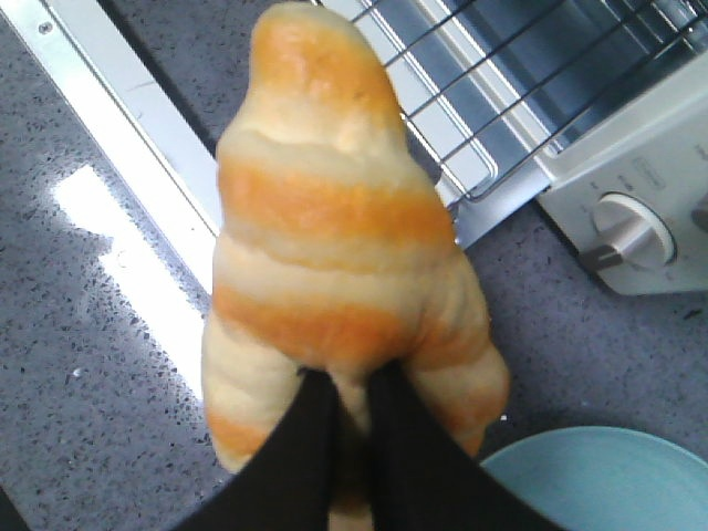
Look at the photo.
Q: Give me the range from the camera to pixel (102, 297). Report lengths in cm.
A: Roughly 27 cm.
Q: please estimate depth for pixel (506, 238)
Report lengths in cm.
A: Roughly 30 cm.
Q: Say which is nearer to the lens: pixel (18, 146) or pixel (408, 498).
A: Pixel (408, 498).
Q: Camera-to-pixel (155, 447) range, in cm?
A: Roughly 27 cm.
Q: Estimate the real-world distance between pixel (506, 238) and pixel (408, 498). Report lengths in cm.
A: Roughly 25 cm.
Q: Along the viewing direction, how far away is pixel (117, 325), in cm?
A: Roughly 27 cm.
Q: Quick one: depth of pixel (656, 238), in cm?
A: Roughly 20 cm.
